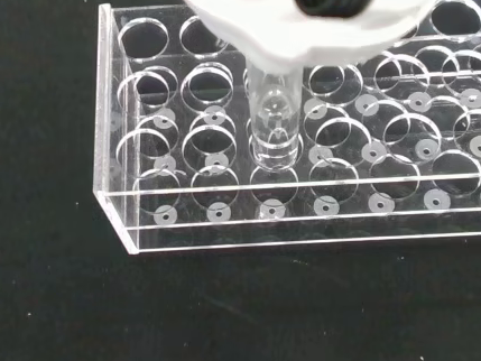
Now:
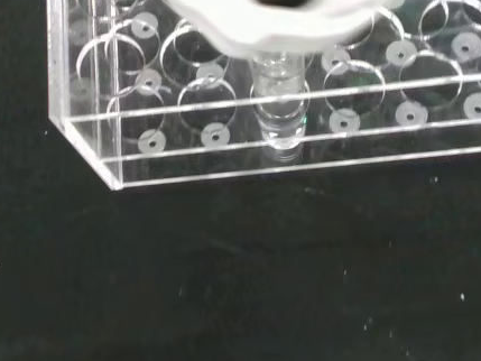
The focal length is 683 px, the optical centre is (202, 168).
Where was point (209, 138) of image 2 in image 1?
[213, 214]
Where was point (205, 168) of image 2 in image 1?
[209, 239]
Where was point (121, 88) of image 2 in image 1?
[143, 170]
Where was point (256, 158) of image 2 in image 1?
[252, 233]
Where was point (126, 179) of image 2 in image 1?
[141, 246]
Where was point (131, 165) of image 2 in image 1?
[147, 234]
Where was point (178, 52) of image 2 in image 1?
[193, 143]
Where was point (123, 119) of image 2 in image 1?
[145, 195]
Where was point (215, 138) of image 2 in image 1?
[219, 215]
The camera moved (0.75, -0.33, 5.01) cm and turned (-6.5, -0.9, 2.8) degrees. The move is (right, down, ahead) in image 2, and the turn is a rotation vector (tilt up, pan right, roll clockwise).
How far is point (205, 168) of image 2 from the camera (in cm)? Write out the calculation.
In image 1: (209, 239)
Lens distortion: small
Corrected for the turn = (209, 239) rotated by (6.5, 0.9, -2.8) degrees = (221, 161)
Disparity in x = 221 − 205 = 16 px
Pixels from centre = 221 − 202 = 19 px
Depth = (focal length × move right − pixels from centre × move ahead) / disparity = (683 × 0.75 − 19 × 5.01) / 16 = (512.25 − 95.19) / 16 = 417.06 / 16 = 26.1 cm
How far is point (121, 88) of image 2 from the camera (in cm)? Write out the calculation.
In image 1: (143, 170)
Lens distortion: small
Corrected for the turn = (143, 170) rotated by (6.5, 0.9, -2.8) degrees = (152, 95)
Disparity in x = 152 − 121 = 31 px
Pixels from centre = 152 − 202 = -50 px
Depth = (focal length × move right − pixels from centre × move ahead) / disparity = (683 × 0.75 − (-50) × 5.01) / 31 = (512.25 − (-250.5)) / 31 = 762.75 / 31 = 24.6 cm
